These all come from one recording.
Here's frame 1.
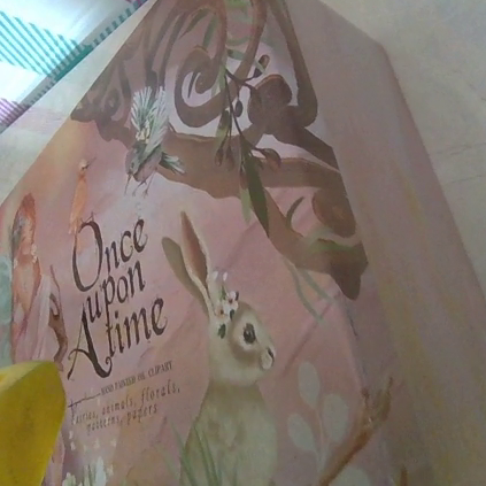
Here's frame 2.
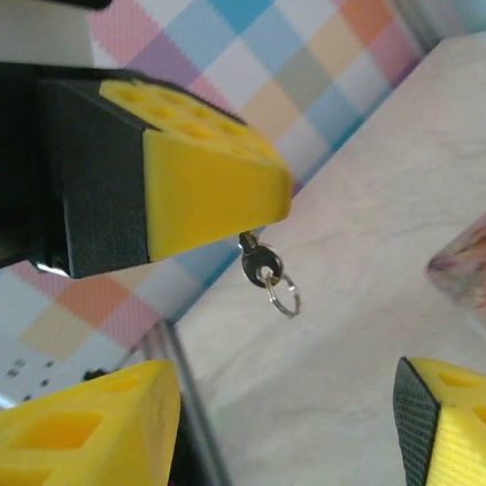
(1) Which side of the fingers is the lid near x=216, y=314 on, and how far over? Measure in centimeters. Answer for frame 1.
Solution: Left: 1.8 centimetres
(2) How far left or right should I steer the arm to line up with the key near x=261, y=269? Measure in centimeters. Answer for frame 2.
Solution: Left: 0.7 centimetres
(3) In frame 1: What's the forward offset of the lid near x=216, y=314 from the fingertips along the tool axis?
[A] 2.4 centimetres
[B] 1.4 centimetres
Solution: A
